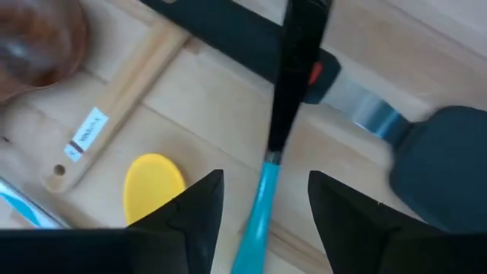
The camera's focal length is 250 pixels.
> If the goal is to move the gripper away from the black blade at pixel (293, 69), is the correct sideways direction left or right?
Left
> quick one: does the black blade at pixel (293, 69) move right or left to get to the black spatula at pixel (441, 163)?
Right
> To reach the black blade at pixel (293, 69), which vertical direction in the picture must the pale wooden handle at pixel (115, 114) travel?
Up
> in the frame, does the black spatula at pixel (441, 163) sit left or right of the pale wooden handle at pixel (115, 114)?
Right
> Which should be considered closer to the gripper's fingertips, the yellow spoon at pixel (154, 183) or the teal handle at pixel (255, 217)?
The teal handle
